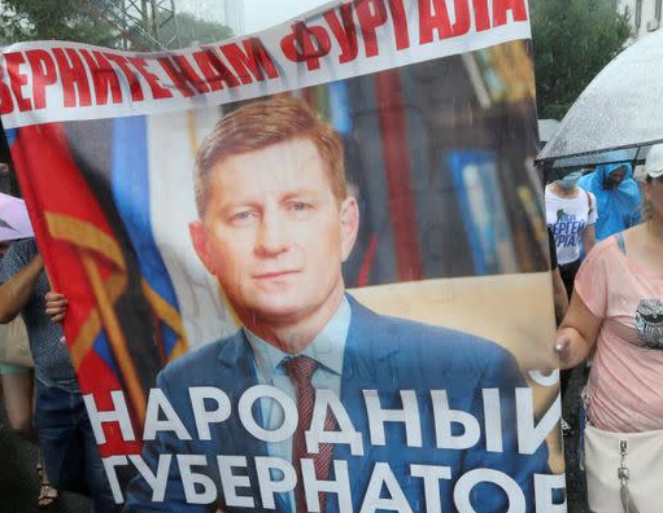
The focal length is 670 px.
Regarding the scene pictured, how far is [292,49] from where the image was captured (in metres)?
1.98

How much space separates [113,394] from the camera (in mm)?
2399

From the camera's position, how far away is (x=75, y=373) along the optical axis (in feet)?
8.48

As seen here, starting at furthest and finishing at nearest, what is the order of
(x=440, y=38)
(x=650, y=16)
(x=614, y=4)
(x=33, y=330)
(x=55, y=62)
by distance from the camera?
(x=650, y=16) > (x=614, y=4) > (x=33, y=330) > (x=55, y=62) > (x=440, y=38)

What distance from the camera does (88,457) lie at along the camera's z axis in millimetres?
2902

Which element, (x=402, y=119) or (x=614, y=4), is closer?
(x=402, y=119)

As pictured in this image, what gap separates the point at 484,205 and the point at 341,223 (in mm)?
417

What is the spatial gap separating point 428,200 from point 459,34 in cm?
43

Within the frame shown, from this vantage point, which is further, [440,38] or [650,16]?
[650,16]

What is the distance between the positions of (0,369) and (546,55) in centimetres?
2785

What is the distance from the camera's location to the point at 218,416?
2303 mm

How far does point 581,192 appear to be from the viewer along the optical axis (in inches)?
196

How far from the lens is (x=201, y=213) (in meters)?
2.16

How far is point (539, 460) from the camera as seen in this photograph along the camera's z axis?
6.49 ft

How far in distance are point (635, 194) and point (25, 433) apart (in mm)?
4616

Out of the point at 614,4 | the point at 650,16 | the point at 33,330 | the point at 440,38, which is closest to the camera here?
the point at 440,38

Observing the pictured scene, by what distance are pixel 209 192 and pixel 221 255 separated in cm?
21

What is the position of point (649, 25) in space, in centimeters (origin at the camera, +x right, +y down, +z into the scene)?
(1825, -1324, 4101)

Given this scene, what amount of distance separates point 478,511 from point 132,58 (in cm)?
180

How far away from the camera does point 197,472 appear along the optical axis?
239cm

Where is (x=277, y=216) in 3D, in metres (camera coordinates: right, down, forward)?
(-0.17, -0.12, 2.09)

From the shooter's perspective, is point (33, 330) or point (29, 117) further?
point (33, 330)

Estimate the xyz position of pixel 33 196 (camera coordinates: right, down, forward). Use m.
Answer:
(-1.03, -0.21, 2.30)
